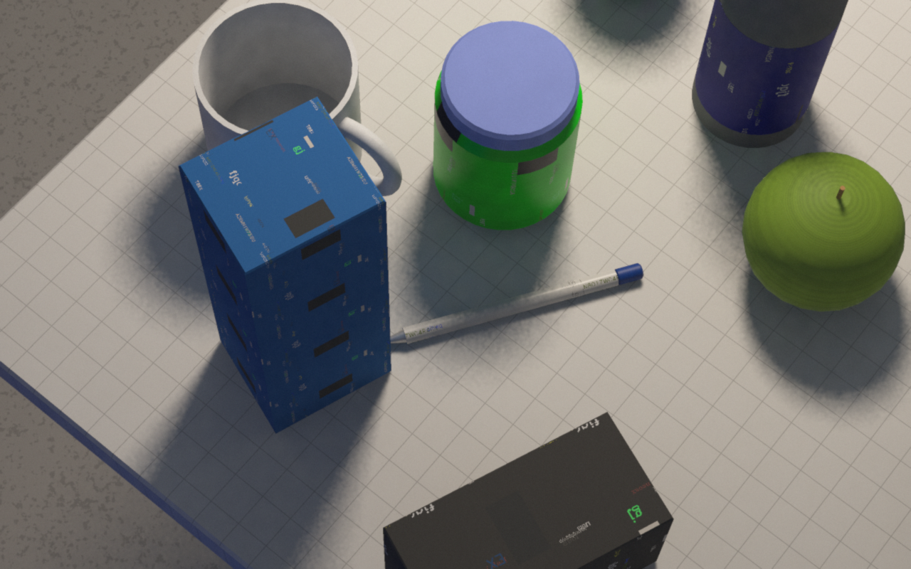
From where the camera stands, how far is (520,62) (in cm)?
94.4

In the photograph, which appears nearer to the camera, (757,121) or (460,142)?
(460,142)

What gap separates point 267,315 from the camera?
836mm

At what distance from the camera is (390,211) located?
1.022m

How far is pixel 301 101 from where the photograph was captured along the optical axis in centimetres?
104.5

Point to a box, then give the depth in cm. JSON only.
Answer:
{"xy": [294, 261], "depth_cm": 80.4}

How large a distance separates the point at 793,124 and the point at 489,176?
19.0 centimetres

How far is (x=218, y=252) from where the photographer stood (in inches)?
32.53

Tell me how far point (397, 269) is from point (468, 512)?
17.9 cm

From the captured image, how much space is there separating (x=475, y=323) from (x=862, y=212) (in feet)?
0.688

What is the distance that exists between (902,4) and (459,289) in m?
0.319

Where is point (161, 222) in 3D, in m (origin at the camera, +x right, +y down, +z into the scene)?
(-0.161, -0.034, 1.016)

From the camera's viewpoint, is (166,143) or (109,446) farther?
(166,143)

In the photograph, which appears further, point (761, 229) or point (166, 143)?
point (166, 143)

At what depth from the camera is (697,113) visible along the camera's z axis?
104.9cm

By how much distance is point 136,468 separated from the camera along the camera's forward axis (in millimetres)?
956

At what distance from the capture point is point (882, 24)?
3.541 ft

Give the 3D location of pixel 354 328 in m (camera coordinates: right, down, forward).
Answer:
(-0.049, 0.021, 0.904)
